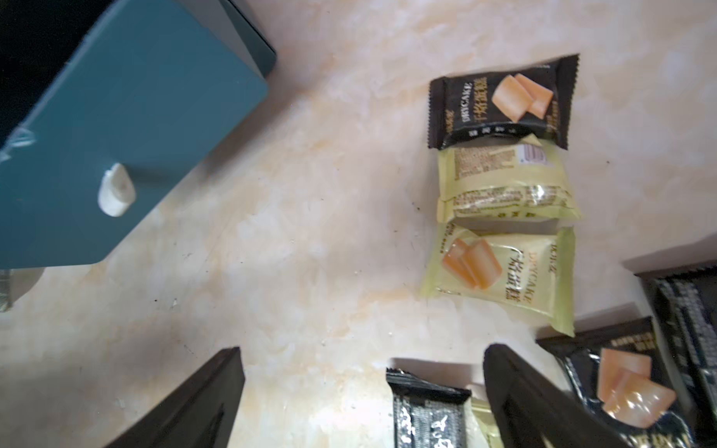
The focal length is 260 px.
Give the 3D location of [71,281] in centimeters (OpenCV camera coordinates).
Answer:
(-37.2, 6.9, 34.0)

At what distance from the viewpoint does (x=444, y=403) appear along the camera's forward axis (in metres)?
0.159

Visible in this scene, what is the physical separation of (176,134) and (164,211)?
187 mm

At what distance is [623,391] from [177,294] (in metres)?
0.347

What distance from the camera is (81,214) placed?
0.158m

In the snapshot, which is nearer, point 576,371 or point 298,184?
point 576,371

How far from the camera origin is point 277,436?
8.24 inches

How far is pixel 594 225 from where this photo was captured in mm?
155

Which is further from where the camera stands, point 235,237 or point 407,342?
point 235,237

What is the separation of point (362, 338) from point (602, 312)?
147 millimetres

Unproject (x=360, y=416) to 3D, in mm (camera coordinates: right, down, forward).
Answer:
(2, 128, 189)

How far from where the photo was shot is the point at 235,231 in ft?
0.831

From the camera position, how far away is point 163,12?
0.104m

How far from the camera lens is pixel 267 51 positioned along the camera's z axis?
236mm

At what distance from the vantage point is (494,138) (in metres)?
0.169

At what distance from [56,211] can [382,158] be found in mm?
206

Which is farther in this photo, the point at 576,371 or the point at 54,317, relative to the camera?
the point at 54,317

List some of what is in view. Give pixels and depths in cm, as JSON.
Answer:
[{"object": "black packet", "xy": [428, 417], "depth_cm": 16.0}]
